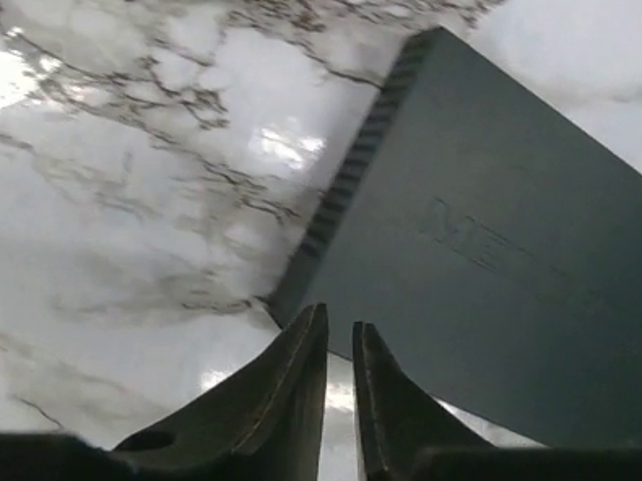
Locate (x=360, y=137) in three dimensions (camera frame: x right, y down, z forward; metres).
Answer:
(0.012, -0.032, 0.199)

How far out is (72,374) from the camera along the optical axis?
19.0 cm

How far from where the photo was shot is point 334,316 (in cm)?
18.4

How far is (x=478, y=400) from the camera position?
0.205 metres

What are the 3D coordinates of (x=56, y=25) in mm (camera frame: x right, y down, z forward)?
(-71, -58, 176)

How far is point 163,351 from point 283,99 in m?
0.086

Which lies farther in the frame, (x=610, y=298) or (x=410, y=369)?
(x=610, y=298)

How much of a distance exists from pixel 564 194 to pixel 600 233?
2.1 cm

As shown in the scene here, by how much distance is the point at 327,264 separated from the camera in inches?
7.11

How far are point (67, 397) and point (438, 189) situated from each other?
0.126 metres

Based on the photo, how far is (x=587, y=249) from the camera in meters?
0.209

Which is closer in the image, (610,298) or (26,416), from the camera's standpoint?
(26,416)

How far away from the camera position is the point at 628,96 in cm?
23.6

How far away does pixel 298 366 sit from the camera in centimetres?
10.7

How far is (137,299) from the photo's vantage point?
193 mm

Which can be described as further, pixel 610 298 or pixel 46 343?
pixel 610 298

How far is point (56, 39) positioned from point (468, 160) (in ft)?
0.395

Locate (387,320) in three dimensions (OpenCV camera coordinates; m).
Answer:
(0.020, 0.024, 0.189)

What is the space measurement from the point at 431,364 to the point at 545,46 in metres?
0.119

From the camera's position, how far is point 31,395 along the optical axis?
18.8 cm

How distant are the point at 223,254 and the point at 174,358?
36 mm
